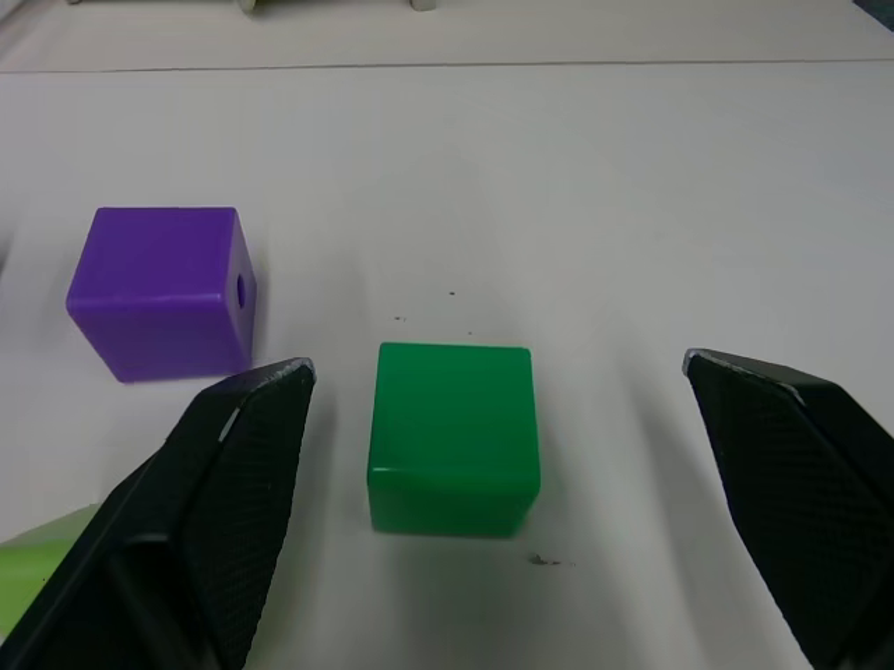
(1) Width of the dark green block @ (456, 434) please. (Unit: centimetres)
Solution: Approximately 3.0 cm.
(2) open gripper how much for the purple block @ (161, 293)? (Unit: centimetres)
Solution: 4.1 cm or so.
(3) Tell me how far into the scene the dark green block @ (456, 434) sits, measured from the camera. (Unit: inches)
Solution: The dark green block @ (456, 434) sits about 3.9 in away.
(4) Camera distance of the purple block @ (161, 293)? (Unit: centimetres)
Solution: 11.3 cm from the camera.
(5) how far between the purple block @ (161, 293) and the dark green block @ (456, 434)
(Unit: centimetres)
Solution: My estimate is 6.8 cm.
